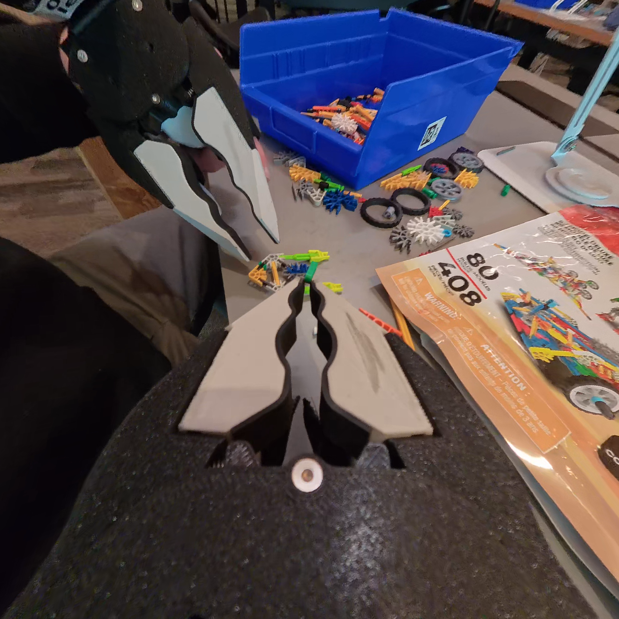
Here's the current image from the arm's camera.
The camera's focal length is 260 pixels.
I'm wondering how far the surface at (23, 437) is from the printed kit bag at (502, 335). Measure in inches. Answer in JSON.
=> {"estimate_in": 11.5}
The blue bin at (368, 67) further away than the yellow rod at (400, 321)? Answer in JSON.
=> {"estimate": true}
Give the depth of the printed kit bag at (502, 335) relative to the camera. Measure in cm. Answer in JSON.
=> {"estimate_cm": 20.4}
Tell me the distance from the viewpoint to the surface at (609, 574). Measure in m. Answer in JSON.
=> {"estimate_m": 0.126}
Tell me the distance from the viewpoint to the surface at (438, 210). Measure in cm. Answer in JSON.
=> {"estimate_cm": 28.9}
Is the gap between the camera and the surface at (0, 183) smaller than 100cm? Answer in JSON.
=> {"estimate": false}
